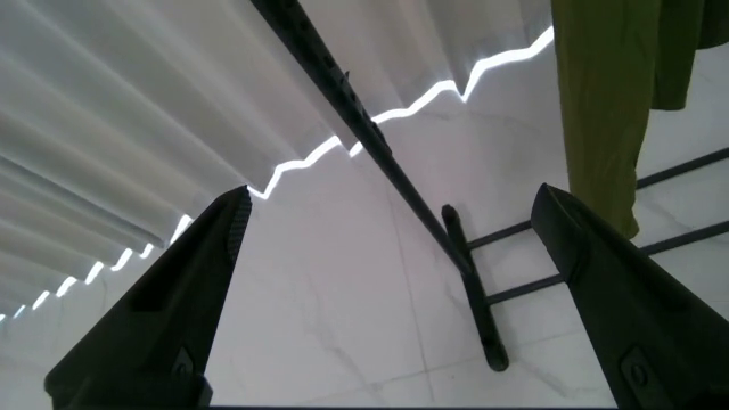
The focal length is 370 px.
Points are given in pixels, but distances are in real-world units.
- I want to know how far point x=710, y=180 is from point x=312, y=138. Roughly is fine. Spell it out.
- One thousand seventy millimetres
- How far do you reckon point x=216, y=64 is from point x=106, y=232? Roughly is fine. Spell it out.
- Eight hundred ninety-eight millimetres
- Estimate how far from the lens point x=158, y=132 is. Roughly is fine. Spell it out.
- One thousand one hundred eighty-four millimetres
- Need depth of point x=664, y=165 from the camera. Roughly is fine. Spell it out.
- Seven hundred seventy-four millimetres
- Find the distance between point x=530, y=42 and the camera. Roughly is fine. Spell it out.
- One thousand one hundred ten millimetres
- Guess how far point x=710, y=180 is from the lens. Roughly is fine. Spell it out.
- Seven hundred twenty millimetres
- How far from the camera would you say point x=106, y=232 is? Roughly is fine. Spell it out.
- One thousand four hundred sixty-two millimetres
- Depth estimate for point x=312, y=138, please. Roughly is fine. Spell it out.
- One thousand three hundred eighteen millimetres
